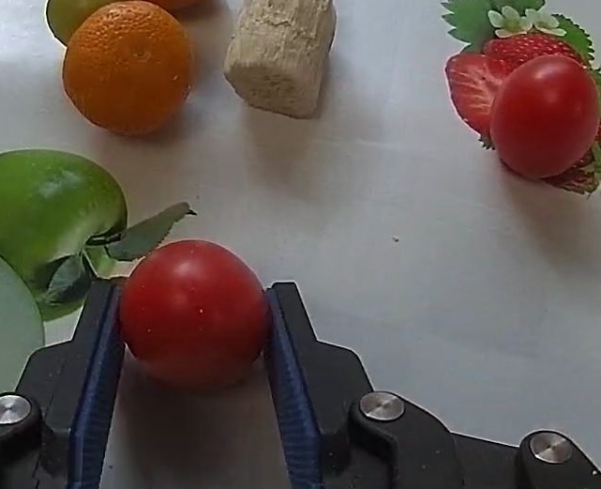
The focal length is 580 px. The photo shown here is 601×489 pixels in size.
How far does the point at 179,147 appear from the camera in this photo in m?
0.152

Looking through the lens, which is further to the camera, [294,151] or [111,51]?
[294,151]

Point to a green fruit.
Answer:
(86, 1)

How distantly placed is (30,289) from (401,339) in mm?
91

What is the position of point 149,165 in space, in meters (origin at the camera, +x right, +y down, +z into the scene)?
(-0.040, -0.021, 0.149)

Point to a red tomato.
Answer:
[194,313]

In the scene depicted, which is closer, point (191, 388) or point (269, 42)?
point (191, 388)

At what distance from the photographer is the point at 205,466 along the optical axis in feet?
0.392

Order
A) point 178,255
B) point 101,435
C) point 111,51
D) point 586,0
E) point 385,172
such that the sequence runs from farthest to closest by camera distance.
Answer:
point 586,0 > point 385,172 > point 111,51 > point 178,255 > point 101,435

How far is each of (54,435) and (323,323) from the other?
7.3cm

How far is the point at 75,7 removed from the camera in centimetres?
14.7

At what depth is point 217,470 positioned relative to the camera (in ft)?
0.392

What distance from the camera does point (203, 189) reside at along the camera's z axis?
0.147 meters

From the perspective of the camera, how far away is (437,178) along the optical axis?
15.4 cm

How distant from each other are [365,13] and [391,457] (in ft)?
0.475

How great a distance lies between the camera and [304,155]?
0.154m

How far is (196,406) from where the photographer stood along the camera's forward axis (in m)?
0.125

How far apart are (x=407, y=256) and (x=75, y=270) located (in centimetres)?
8.2

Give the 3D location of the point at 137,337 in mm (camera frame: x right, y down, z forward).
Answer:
(-31, 18, 108)
